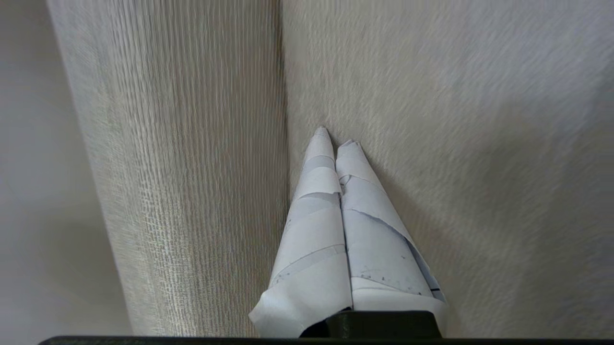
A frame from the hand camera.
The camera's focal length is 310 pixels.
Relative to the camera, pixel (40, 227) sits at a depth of 44.6 centimetres.
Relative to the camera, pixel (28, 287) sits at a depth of 47.2 centimetres.
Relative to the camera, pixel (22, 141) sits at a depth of 40.0 centimetres.
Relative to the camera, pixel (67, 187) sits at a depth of 44.1 centimetres.
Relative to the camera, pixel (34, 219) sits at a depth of 43.9 centimetres.
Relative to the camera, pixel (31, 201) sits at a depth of 42.9 centimetres.
